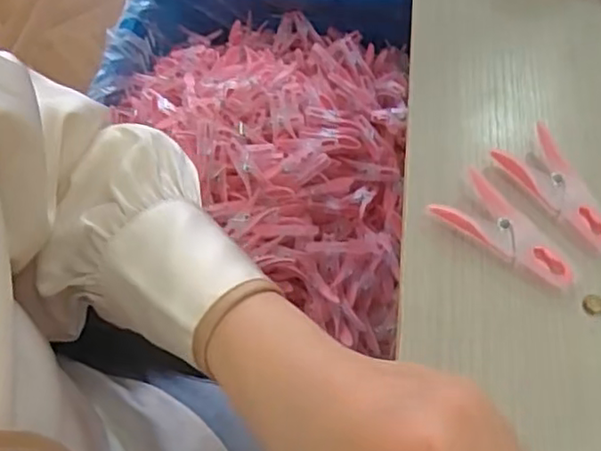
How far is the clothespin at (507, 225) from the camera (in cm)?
33.1
